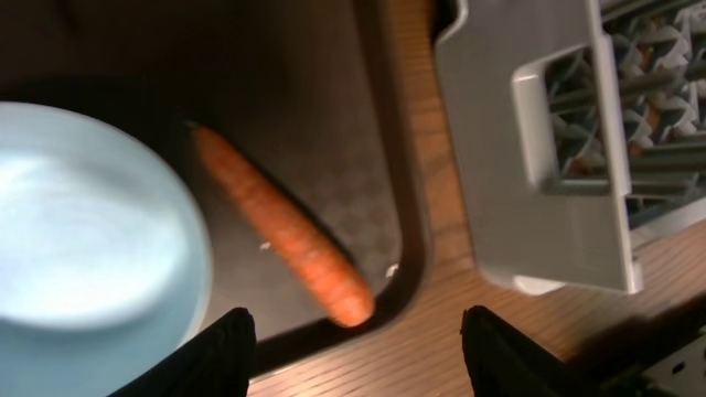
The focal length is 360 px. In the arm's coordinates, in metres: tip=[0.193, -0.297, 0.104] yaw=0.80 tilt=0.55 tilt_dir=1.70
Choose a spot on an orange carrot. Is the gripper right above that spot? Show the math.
Orange carrot: at (280, 238)
Going straight down, the gripper lands at: (289, 261)
Offset right in the image ≈ -0.004 m
Offset up in the image ≈ 0.011 m
Image right, in the arm's axes = (cos(yaw), sin(yaw)) = (cos(0.80), sin(0.80)) = (0.697, 0.717)
Image up, in the arm's axes = (-sin(yaw), cos(yaw)) = (-0.717, 0.697)
Move = offset right × image right + offset up × image up = -0.004 × (0.697, 0.717) + 0.011 × (-0.717, 0.697) = (-0.011, 0.005) m
Goal = tip + move = (0.193, -0.297) + (-0.011, 0.005) = (0.182, -0.292) m
Distance to move = √((-0.011)² + 0.005²) = 0.012 m
Lined up (within 0.02 m)? 0.012 < 0.02, so yes
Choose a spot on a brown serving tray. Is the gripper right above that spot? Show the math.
Brown serving tray: at (385, 165)
Going straight down, the gripper lands at: (289, 261)
Offset right in the image ≈ 0.062 m
Offset up in the image ≈ 0.050 m
Image right, in the arm's axes = (cos(yaw), sin(yaw)) = (cos(0.80), sin(0.80)) = (0.697, 0.717)
Image up, in the arm's axes = (-sin(yaw), cos(yaw)) = (-0.717, 0.697)
Move = offset right × image right + offset up × image up = 0.062 × (0.697, 0.717) + 0.050 × (-0.717, 0.697) = (0.007, 0.079) m
Goal = tip + move = (0.193, -0.297) + (0.007, 0.079) = (0.200, -0.218) m
Distance to move = √(0.007² + 0.079²) = 0.079 m
Lined up (within 0.02 m)? 0.079 ≥ 0.02, so no
